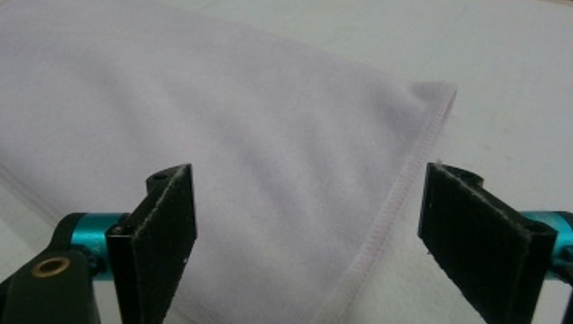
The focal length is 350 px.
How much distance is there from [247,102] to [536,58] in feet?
0.706

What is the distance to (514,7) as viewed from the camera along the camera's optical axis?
32.6cm

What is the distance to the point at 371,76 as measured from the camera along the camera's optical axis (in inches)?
9.78

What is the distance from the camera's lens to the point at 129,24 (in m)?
0.306

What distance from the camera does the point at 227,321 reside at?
5.18 inches

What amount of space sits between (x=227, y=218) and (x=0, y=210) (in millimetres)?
114

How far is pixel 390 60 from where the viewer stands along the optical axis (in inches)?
10.35

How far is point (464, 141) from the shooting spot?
0.666ft

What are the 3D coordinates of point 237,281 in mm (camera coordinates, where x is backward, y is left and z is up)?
(-143, 21, -50)

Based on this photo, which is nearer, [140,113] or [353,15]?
[140,113]

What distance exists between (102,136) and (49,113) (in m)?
0.049

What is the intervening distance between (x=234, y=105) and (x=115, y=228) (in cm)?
16.2

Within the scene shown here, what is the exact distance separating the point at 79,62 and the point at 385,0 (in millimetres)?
272

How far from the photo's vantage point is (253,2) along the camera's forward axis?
0.338 meters

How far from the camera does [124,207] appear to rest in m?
0.168

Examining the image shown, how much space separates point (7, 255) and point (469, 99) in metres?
0.269

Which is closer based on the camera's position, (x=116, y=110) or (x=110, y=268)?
(x=110, y=268)

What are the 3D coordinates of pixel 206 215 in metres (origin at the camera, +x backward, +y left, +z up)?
(-0.166, 0.038, -0.026)

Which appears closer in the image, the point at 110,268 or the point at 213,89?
the point at 110,268

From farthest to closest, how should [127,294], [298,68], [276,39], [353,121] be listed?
1. [276,39]
2. [298,68]
3. [353,121]
4. [127,294]

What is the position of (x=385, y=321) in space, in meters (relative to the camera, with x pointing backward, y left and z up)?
(-0.133, -0.038, -0.061)

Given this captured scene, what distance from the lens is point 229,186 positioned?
178mm

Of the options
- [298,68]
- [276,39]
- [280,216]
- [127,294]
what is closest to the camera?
[127,294]
